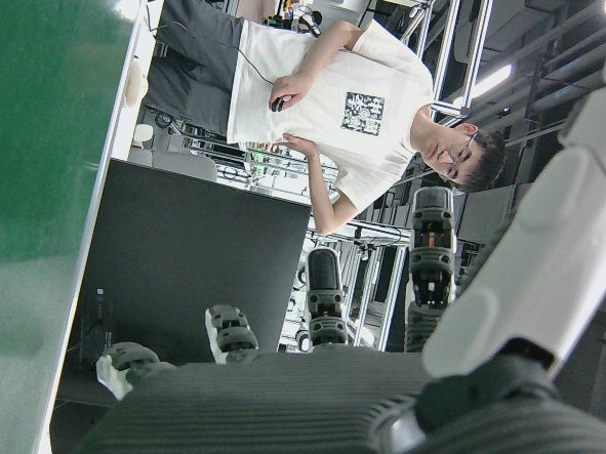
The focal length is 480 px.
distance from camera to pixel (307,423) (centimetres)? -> 8.3 centimetres
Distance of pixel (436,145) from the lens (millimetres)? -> 1479 millimetres
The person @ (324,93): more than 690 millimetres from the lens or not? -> Yes
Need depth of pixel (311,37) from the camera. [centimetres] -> 148.1 centimetres
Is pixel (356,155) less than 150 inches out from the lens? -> Yes
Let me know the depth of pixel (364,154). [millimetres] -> 1568 millimetres
